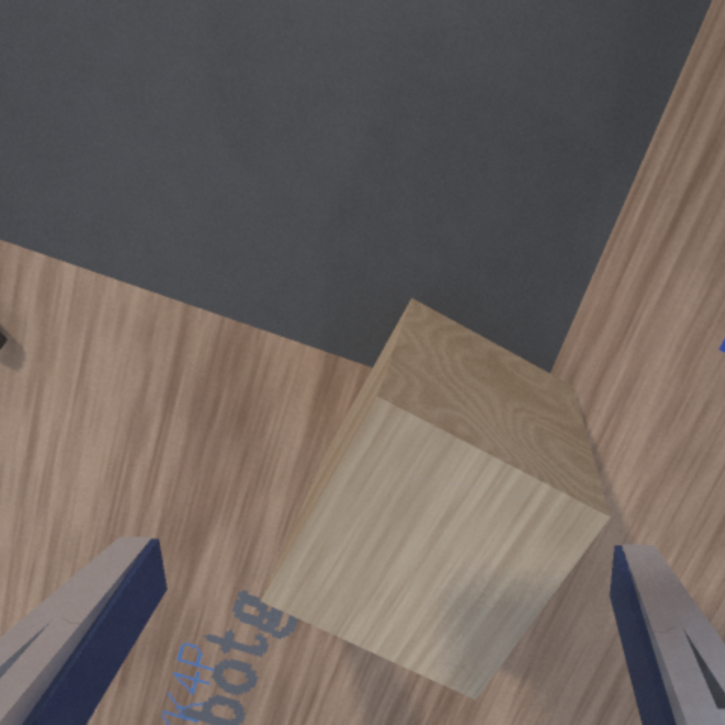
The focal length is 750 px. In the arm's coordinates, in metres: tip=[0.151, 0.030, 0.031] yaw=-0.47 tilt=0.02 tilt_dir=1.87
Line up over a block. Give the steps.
Block: at (443, 506)
Going straight down, the gripper lands at: (392, 542)
Offset right in the picture ≈ 0.006 m
Offset up in the picture ≈ 0.005 m
Picture right, in the arm's axes = (cos(yaw), sin(yaw)) = (cos(-0.47), sin(-0.47)) = (0.892, -0.453)
Picture up, in the arm's axes = (-sin(yaw), cos(yaw)) = (0.453, 0.892)
Move = offset right × picture right + offset up × picture up = 0.006 × (0.892, -0.453) + 0.005 × (0.453, 0.892) = (0.008, 0.002) m
New position = tip + move = (0.151, 0.030) + (0.008, 0.002) = (0.159, 0.032) m
Length of the move = √(0.008² + 0.002²) = 0.008 m
Already lined up (within 0.02 m)? 0.008 < 0.02, so yes
